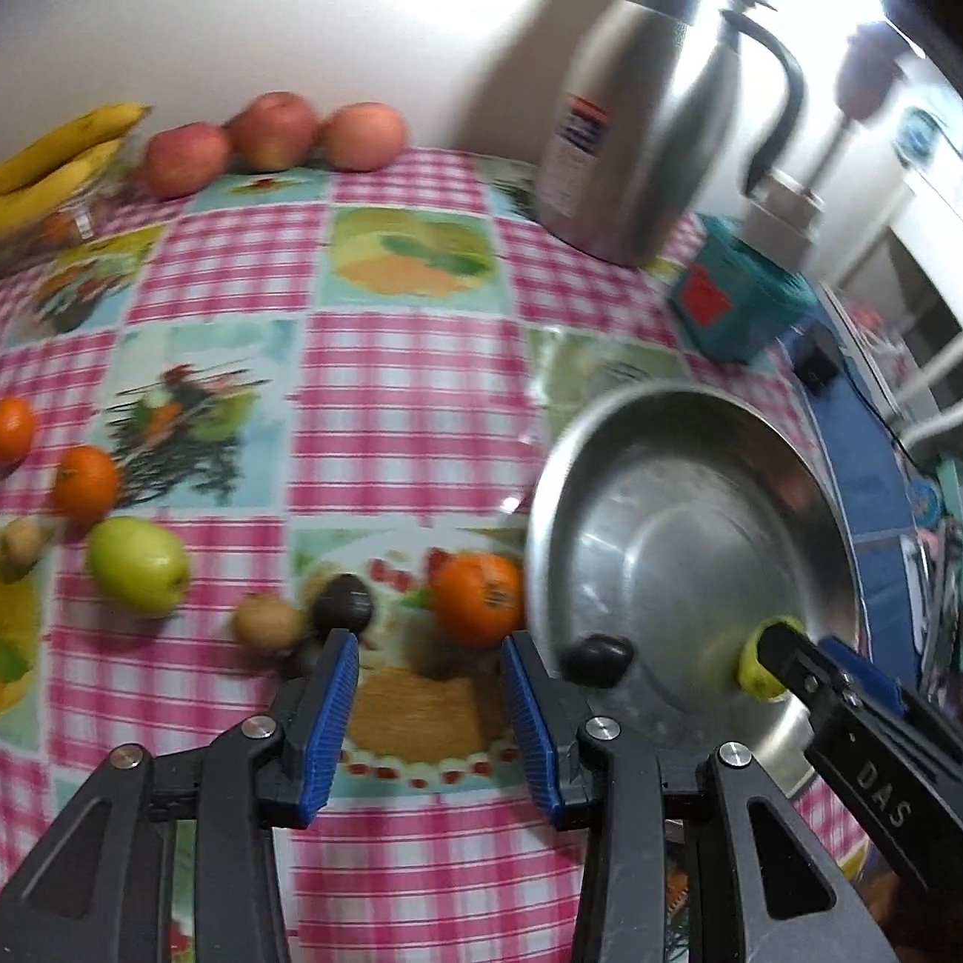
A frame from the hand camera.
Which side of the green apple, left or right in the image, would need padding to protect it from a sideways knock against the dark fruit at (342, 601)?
Right
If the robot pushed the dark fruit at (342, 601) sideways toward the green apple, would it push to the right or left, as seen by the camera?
Left
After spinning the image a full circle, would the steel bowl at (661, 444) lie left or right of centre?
Right
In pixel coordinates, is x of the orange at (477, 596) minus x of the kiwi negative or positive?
Positive
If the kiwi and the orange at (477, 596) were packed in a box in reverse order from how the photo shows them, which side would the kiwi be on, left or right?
Right
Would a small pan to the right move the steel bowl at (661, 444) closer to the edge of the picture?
No
